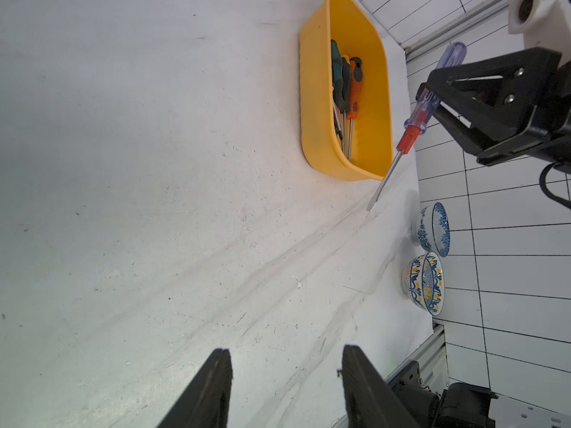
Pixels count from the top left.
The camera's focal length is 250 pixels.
Question: What's the camera depth reading for the point at column 555, row 322?
Answer: 20.9 inches

Question: Let me know the depth of the point at column 154, row 84.
Answer: 8.7 inches

Question: Depth check: which is nearer the camera, the screwdriver at pixel column 415, row 123 or the point at column 37, row 190?
Answer: the point at column 37, row 190

Question: which is deeper the point at column 279, row 200 or the point at column 382, row 323
Answer: the point at column 382, row 323

Question: Quick one: depth of the point at column 330, row 344?
Answer: 14.1 inches

Question: What distance is there between the screwdriver at pixel column 415, row 123 and the point at column 279, row 200?
Answer: 6.5 inches

